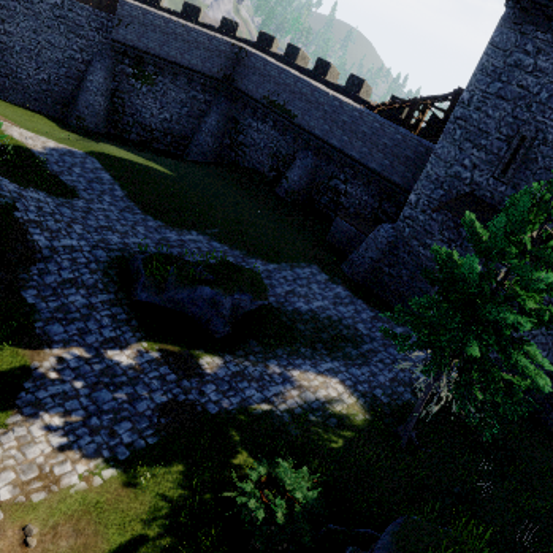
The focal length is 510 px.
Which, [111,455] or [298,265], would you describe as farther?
[298,265]

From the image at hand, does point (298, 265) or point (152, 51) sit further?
point (152, 51)

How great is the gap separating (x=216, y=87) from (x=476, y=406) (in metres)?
27.5

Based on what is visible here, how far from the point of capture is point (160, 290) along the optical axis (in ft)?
55.5

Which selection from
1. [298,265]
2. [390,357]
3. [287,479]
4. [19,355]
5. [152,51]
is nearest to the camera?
[287,479]

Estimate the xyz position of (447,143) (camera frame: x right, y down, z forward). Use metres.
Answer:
(7.47, -5.86, 21.39)

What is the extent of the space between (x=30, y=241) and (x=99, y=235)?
2644mm

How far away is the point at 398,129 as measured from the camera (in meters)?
26.1

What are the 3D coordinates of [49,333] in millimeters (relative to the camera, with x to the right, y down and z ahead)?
(-6393, 1537, 14821)

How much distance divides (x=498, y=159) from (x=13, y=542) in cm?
1979

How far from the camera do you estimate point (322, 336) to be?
19989 millimetres

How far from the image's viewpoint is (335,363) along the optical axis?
18.6 m

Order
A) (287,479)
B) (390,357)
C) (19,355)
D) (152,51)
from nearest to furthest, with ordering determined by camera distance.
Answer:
(287,479) < (19,355) < (390,357) < (152,51)

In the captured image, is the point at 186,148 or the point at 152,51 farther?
the point at 186,148

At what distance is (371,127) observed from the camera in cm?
2708

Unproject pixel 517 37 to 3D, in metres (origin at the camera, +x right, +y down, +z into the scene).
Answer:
(9.49, -9.45, 18.81)

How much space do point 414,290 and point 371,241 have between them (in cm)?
307

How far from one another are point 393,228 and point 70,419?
16.4m

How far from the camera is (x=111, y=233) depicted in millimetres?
19703

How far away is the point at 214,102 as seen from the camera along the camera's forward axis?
34205 millimetres

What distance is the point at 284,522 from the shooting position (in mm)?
11131

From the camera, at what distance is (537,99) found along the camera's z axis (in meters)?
18.7

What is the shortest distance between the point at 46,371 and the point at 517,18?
20366 millimetres
